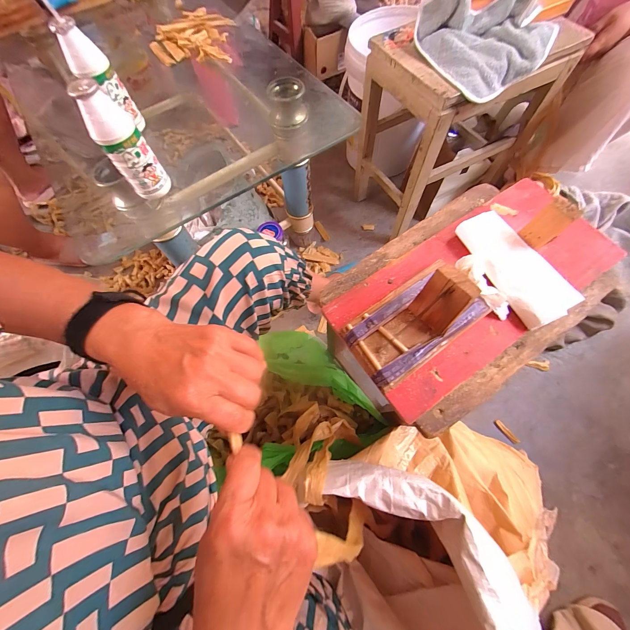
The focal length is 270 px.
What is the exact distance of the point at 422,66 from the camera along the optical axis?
0.526m

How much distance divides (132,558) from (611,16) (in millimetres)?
1189

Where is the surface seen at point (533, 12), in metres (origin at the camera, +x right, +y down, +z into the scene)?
(0.396, -0.548, 0.493)

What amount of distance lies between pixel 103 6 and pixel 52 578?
1105mm

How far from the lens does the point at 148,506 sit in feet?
0.893

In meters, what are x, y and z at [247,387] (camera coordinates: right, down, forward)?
(-0.059, 0.063, 0.237)

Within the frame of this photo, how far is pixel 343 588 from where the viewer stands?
433mm

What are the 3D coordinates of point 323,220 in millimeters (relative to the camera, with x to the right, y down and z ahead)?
(30, -326, 943)

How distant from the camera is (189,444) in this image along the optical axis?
33.4 centimetres

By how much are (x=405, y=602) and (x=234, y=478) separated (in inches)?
16.79

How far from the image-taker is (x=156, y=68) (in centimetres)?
96.1

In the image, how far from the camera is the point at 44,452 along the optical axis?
7.79 inches

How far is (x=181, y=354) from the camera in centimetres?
22.7

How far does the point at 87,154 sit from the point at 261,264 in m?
1.128

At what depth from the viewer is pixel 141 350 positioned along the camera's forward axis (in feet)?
0.750

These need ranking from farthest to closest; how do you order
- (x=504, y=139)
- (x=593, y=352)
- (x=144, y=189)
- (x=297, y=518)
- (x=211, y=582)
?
(x=593, y=352) > (x=504, y=139) > (x=144, y=189) > (x=297, y=518) > (x=211, y=582)

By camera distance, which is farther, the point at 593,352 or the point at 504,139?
the point at 593,352

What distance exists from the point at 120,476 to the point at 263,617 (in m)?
0.168

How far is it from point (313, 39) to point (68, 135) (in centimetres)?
92.3

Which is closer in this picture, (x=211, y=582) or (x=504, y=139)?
(x=211, y=582)

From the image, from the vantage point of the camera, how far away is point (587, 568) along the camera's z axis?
56.8 centimetres

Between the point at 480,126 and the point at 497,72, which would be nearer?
the point at 497,72

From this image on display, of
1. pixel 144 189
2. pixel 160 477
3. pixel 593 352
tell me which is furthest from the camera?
pixel 593 352
